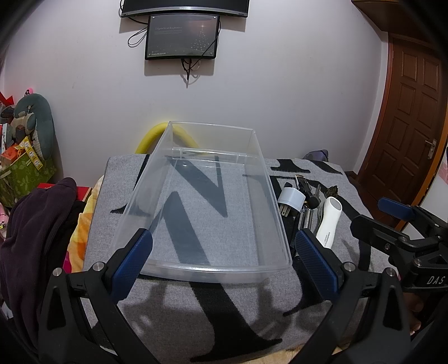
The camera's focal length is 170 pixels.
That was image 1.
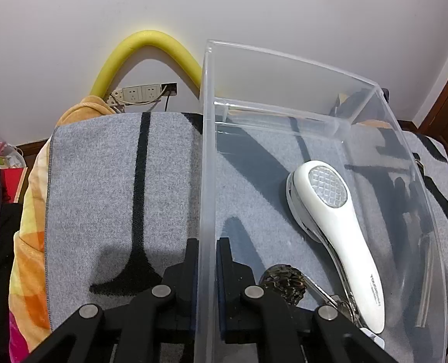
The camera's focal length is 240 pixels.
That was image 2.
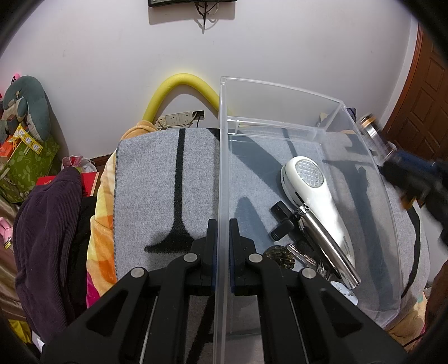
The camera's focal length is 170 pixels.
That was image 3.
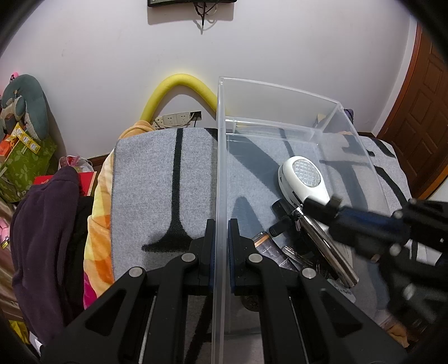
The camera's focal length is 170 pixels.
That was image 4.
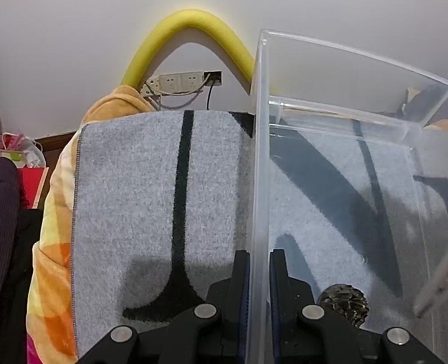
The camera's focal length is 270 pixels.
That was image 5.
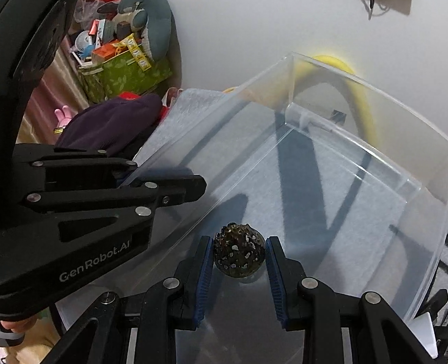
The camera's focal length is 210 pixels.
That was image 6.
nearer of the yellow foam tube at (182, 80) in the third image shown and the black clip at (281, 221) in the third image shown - The black clip
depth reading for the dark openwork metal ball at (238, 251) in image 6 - 0.112m
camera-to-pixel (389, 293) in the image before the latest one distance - 0.142m
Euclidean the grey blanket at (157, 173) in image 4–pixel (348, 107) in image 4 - 1.683m
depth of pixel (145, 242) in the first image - 0.093m
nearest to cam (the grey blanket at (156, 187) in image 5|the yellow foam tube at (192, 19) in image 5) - The grey blanket
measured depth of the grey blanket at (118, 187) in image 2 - 0.157m
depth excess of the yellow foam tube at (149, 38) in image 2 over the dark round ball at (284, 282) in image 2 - 0.591m
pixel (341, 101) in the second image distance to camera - 0.193m
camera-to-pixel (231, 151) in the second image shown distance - 0.196m
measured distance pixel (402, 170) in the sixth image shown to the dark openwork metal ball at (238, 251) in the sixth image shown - 0.157m
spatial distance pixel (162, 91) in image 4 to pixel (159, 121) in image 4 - 0.231m
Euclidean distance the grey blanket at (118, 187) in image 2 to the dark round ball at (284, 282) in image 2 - 0.131m
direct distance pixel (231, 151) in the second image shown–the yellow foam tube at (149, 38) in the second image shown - 0.790m
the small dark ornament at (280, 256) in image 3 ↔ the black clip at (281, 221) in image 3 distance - 0.037m
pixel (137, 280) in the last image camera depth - 0.152m
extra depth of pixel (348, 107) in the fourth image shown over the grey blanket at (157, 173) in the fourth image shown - 0.978m
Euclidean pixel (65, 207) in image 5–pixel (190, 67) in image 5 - 0.825m
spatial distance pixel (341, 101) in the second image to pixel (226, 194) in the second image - 0.138m
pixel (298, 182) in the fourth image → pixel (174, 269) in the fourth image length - 0.127m
